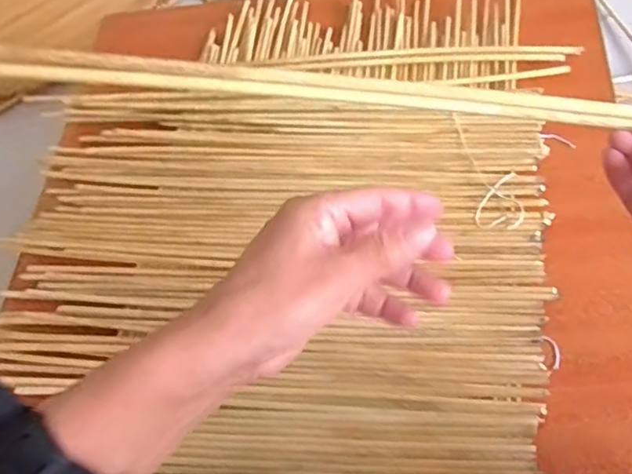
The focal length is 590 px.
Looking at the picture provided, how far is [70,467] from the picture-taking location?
0.965 feet

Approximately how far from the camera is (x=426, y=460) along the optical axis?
1.687 ft

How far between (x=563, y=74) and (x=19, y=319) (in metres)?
0.666

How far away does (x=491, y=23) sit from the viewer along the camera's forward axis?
760 mm

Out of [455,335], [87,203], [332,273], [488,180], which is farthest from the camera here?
[87,203]

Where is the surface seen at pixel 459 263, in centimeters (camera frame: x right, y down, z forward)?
(14.9, 2.8, 59.3)

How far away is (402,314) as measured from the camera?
14.02 inches

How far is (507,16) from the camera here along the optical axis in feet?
2.489

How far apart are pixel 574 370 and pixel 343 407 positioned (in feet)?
0.729

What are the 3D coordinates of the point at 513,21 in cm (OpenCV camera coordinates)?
(26.1, -28.2, 75.3)

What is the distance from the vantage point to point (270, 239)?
0.322 meters

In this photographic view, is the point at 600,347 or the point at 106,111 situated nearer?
the point at 600,347

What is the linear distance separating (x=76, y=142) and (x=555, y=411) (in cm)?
69.1

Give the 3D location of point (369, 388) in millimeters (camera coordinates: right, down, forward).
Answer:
(53, 143, 555)

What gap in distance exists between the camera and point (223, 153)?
30.41 inches

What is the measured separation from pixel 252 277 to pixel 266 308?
1.8 centimetres

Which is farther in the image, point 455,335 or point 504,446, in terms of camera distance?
point 455,335

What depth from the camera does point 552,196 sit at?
60.9 centimetres

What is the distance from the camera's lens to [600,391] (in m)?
0.511

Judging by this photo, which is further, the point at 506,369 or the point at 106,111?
the point at 106,111

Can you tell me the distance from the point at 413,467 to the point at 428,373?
87 mm

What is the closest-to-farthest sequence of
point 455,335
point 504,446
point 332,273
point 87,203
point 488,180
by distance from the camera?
point 332,273 < point 504,446 < point 455,335 < point 488,180 < point 87,203
